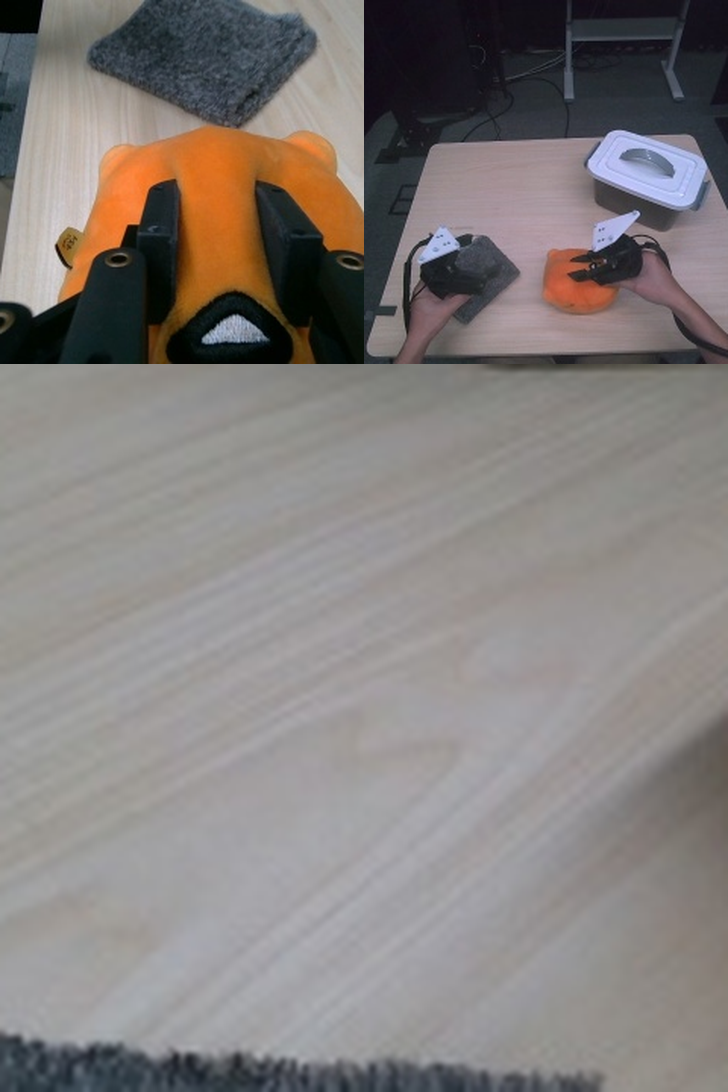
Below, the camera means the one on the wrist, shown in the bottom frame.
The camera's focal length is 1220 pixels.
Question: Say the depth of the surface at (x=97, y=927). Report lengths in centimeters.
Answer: I'd estimate 23.1 cm.

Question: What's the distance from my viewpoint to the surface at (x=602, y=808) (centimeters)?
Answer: Maybe 26.1 cm.

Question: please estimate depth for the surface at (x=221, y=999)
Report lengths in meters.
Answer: Looks like 0.221 m.

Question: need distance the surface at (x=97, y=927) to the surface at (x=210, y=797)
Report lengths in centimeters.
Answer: Looks like 3.8 cm.

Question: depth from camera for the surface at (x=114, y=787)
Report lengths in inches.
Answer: Estimated at 10.1 in.

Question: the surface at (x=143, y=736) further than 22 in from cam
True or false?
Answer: False

